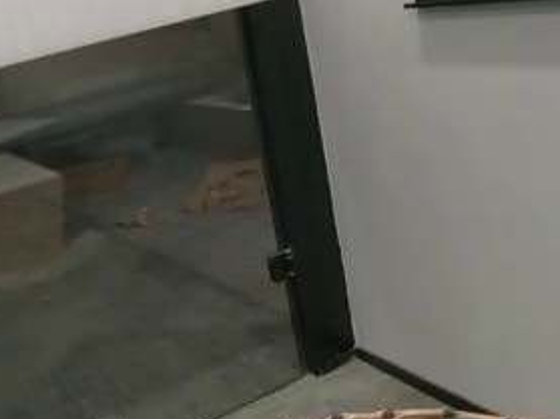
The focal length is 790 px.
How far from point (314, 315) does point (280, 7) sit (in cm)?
83.5

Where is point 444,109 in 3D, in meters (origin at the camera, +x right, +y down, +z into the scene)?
(0.343, -0.210, 1.676)

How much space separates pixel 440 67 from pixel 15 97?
905mm

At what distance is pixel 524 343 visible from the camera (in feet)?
5.567

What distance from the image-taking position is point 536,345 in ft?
5.480

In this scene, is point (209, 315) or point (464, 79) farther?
point (209, 315)

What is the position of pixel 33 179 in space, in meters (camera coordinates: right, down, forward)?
(-0.554, -0.067, 1.738)

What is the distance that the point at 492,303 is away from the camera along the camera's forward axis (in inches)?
68.56

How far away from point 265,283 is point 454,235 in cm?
58.5

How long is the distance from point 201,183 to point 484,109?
28.95 inches

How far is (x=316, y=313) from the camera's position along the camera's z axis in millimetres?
2193

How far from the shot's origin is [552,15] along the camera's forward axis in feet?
4.536

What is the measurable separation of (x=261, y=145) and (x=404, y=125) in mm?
414

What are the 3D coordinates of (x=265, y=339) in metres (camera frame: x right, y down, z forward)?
(-0.041, 0.360, 2.174)

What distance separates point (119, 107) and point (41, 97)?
0.618 ft

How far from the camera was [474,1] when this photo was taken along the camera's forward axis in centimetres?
150.7

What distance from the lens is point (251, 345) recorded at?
7.054 ft

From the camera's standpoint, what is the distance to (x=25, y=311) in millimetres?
1785

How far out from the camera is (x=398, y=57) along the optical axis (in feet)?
5.693
